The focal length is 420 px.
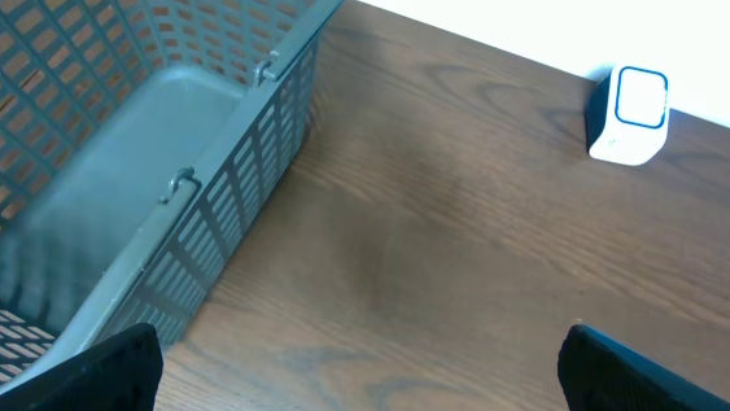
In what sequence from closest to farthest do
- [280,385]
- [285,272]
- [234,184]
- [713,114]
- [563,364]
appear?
1. [563,364]
2. [234,184]
3. [280,385]
4. [285,272]
5. [713,114]

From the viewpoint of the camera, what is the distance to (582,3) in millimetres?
597

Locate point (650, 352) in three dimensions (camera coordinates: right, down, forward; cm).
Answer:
(34.9, 18.0, 52.0)

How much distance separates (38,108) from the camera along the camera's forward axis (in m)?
0.426

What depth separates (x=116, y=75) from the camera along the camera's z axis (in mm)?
509

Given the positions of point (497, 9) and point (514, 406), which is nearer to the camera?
point (514, 406)

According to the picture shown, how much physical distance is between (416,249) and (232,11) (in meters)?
0.354

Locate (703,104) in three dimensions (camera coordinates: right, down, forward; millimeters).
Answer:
(536, -160, 669)

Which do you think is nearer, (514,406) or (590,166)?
(514,406)

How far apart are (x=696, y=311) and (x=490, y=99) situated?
0.397m

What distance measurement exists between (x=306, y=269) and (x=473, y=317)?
0.691ft

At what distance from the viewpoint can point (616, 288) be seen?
0.550m

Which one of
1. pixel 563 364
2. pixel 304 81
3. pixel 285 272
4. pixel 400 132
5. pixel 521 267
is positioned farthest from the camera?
pixel 400 132

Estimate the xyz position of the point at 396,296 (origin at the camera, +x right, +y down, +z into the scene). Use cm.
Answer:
(3.7, 11.0, 51.3)

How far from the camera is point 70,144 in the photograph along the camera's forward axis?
48.9 cm

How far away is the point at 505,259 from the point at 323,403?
283 millimetres

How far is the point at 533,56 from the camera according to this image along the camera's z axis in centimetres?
69.6

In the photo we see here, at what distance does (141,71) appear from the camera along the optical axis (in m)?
0.548

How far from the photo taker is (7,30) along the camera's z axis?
0.367 metres

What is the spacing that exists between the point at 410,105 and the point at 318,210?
0.220 meters

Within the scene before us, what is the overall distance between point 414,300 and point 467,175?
0.195m

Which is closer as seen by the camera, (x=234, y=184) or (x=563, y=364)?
(x=563, y=364)

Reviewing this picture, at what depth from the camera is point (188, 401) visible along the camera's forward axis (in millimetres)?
441
